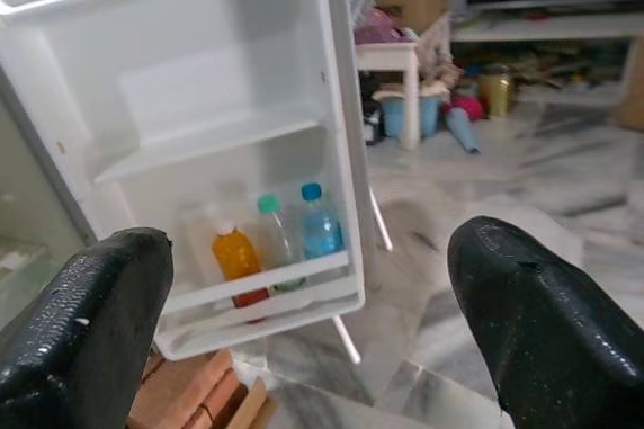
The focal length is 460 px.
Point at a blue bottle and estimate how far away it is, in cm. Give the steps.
Location: (320, 226)
Edges: (303, 222), (335, 217)
Apparent size = √((335 − 303)² + (222 − 217)²) = 32 px
Real size ≈ 4.9 cm
Depth = focal length × real size ÷ apparent size = 460 × 4.9 ÷ 32 = 70.4 cm
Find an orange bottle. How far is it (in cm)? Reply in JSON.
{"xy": [232, 249], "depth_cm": 70.4}
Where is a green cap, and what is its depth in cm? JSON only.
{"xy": [267, 204], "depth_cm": 67.0}
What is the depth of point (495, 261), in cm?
8.0
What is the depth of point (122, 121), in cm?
59.9
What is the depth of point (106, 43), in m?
0.542
